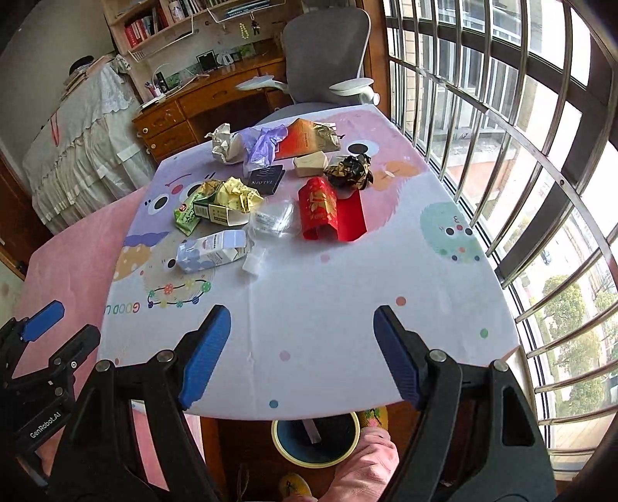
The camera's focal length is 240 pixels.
Prompt: camera to pixel column 343, row 373 distance pls
Answer in centimetres.
Response: 24.9 centimeters.

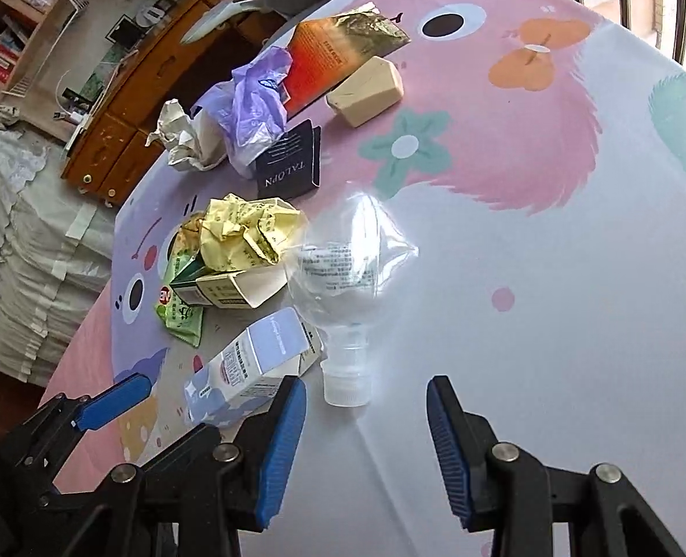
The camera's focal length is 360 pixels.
Prompt: camera to pixel column 650, row 238 distance pls
Answer in centimetres.
Response: 14.3 centimeters.

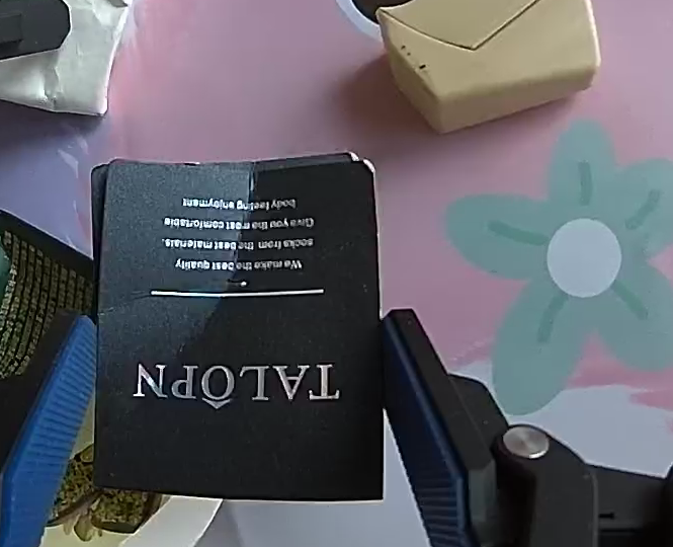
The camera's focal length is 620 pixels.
Prompt: camera to pixel column 382, row 185 distance pls
Answer in centimetres.
Response: 19.1 centimeters.

